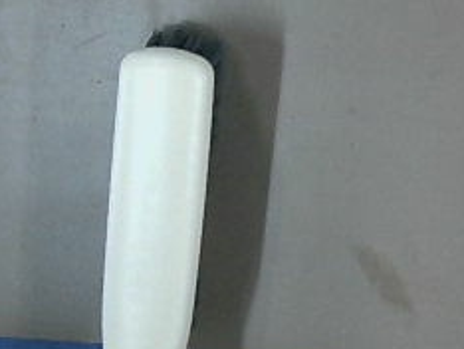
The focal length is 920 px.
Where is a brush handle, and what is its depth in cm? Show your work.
Location: (167, 84)
Opposite edges: (107, 237), (198, 244)
Size in the image = √((198 - 107)² + (244 - 237)²) = 91 px
Physical size ≈ 3.6 cm
Depth = focal length × physical size / size in the image = 920 × 3.6 / 91 = 36.4 cm
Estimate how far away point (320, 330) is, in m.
0.435
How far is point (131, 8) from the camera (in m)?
0.418
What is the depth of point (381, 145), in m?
0.421
